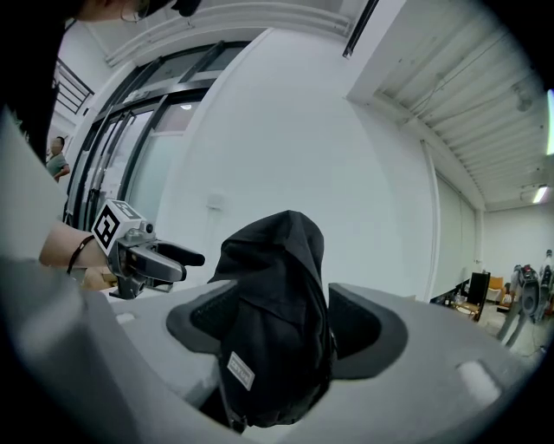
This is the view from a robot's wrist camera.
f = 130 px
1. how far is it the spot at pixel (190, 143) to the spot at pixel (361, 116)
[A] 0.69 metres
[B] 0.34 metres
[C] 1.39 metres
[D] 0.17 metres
C
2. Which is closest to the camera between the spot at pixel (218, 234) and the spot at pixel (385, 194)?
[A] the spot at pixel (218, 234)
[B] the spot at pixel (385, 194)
A
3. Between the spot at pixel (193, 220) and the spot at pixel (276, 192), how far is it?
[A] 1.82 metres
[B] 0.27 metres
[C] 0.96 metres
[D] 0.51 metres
D
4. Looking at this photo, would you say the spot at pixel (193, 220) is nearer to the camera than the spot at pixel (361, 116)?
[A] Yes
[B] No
A
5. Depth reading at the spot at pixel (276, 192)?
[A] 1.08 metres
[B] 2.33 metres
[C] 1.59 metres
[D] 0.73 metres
D
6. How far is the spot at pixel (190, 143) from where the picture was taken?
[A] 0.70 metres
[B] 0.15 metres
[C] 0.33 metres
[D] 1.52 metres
A
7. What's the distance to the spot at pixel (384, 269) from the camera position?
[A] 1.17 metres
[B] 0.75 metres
B
